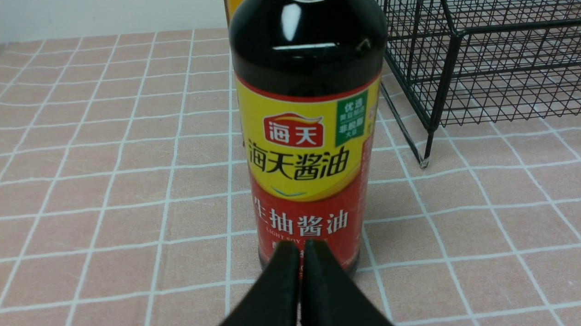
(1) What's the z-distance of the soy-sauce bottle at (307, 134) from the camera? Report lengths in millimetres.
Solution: That's 167 millimetres.
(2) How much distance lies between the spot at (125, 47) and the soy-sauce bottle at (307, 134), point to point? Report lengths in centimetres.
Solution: About 43.2 centimetres, straight-line.
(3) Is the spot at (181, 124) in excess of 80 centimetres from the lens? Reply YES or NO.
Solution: NO
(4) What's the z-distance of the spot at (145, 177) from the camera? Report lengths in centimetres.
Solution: I'd say 34.5 centimetres.
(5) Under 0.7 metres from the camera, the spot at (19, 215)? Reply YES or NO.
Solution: YES
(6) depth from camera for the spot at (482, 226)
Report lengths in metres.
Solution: About 0.302 metres.
